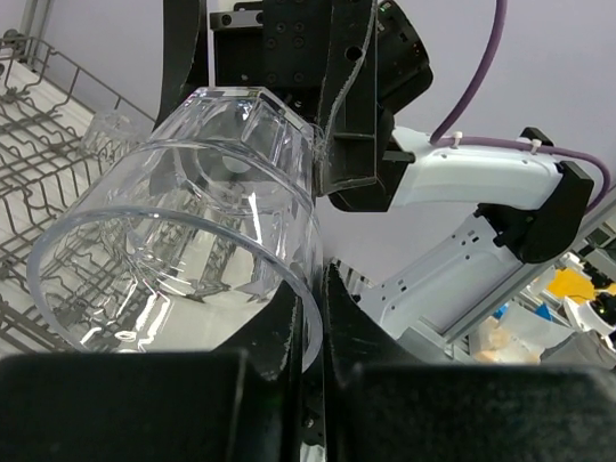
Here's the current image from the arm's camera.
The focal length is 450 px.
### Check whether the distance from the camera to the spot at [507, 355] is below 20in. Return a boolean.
false

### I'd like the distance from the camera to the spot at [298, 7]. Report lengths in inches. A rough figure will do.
9in

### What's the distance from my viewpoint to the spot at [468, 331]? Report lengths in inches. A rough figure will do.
36in

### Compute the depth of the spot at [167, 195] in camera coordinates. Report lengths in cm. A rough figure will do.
11cm

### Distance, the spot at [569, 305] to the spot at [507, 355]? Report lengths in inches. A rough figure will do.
10in

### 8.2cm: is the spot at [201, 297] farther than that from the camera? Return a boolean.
true

